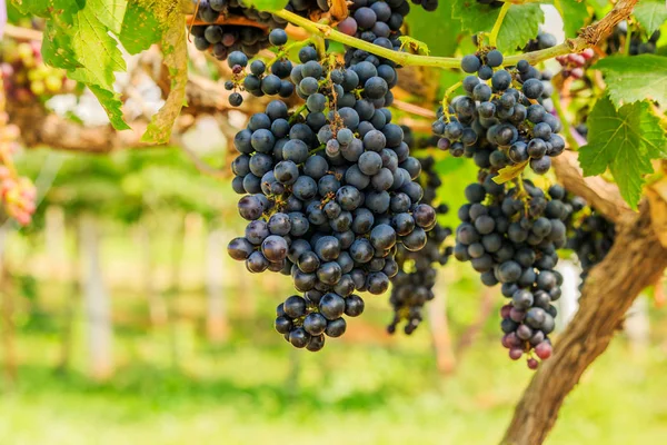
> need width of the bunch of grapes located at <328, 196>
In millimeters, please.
152
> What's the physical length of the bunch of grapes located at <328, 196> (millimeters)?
220
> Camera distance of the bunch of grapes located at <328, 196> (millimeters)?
800
